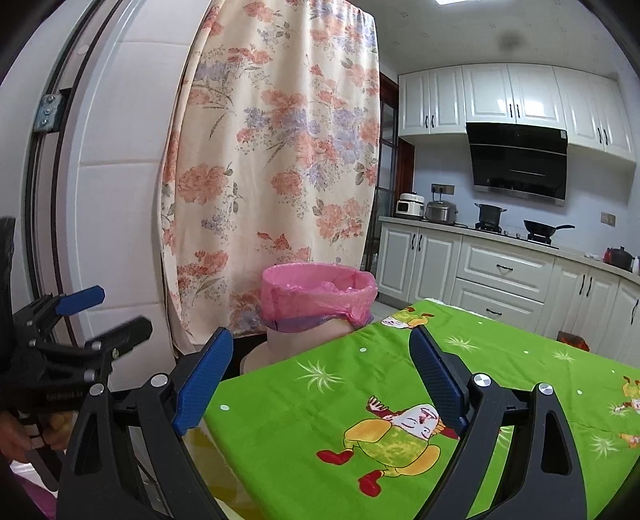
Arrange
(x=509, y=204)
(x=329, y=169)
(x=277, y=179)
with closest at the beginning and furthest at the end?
(x=277, y=179), (x=329, y=169), (x=509, y=204)

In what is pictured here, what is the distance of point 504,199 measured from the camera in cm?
169.1

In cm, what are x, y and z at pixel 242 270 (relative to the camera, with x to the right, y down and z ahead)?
(-20.3, 1.5, 61.0)

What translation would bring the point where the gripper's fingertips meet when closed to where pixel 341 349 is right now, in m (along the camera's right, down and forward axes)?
(0.030, 0.101, 0.253)

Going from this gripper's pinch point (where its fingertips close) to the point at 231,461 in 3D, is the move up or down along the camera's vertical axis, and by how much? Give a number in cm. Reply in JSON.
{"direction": "down", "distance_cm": 15.0}

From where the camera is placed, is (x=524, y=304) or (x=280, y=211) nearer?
(x=280, y=211)

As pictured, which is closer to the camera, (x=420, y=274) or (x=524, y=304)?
(x=524, y=304)

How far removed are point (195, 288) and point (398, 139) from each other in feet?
8.099

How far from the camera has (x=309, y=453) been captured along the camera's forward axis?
18.8 cm

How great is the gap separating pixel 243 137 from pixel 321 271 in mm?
395

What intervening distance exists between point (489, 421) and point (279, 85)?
743 mm

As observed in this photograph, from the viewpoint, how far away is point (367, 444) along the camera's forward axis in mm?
197

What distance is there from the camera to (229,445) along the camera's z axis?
0.184 meters

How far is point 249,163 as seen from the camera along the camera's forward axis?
555 mm

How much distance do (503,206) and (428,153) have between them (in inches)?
37.98

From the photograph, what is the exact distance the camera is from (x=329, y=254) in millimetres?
779

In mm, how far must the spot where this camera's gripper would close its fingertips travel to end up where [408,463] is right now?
181

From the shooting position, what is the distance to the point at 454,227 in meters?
1.619

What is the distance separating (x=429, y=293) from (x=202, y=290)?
1.755 meters

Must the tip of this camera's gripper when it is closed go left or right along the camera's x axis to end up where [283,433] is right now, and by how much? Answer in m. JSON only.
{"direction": "left", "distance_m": 0.041}

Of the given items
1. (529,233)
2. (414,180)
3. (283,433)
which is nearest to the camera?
(283,433)

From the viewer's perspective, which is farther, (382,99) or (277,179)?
(382,99)

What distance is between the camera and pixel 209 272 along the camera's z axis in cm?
51.4

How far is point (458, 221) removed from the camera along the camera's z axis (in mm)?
2071

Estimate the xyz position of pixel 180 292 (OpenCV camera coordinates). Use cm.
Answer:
(-31.6, 6.3, 48.7)

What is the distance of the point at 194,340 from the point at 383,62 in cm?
270.2

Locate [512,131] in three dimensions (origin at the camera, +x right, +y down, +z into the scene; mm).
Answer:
(1487, -1037, 1275)
